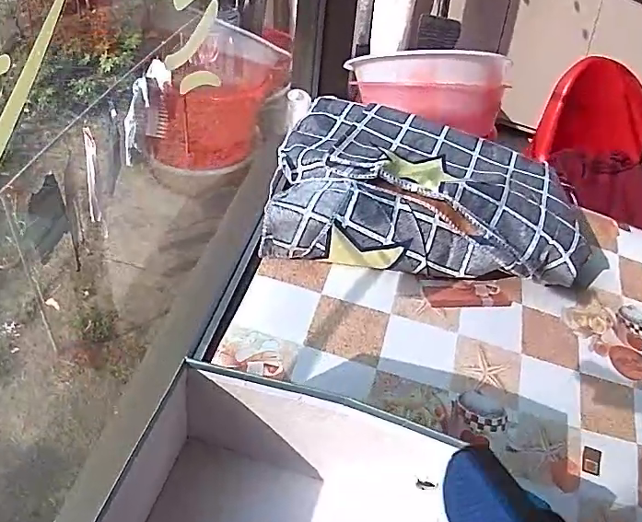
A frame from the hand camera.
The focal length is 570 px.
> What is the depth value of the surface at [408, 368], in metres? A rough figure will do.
Approx. 0.48m
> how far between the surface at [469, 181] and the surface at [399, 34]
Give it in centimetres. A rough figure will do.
Approx. 132cm
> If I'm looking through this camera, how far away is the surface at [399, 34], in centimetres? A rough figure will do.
Approx. 169cm
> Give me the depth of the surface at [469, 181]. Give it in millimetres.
Approx. 532mm
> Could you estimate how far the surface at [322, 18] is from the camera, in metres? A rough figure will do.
Approx. 1.26m
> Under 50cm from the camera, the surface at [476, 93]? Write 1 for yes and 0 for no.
0
